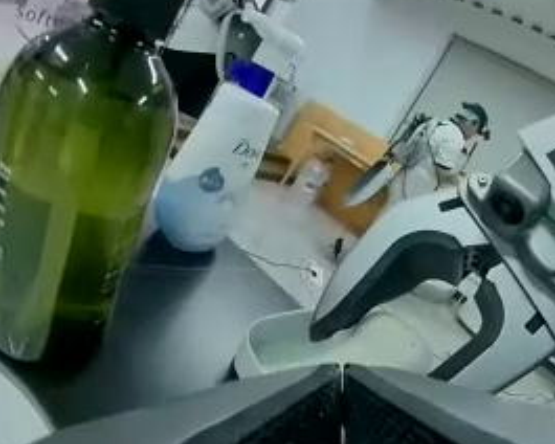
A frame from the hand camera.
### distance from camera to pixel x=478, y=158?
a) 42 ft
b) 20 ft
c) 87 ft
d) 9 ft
d) 9 ft

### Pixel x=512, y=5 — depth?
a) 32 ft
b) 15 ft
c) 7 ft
c) 7 ft

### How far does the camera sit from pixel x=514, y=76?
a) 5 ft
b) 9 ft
b) 9 ft

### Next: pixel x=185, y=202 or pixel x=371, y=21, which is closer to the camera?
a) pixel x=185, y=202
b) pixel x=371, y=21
a) pixel x=185, y=202

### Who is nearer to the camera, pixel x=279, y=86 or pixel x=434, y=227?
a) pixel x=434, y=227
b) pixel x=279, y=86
a) pixel x=434, y=227

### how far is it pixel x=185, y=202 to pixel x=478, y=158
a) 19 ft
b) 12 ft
b) 12 ft

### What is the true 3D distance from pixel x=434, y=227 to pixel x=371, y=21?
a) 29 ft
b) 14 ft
b) 14 ft

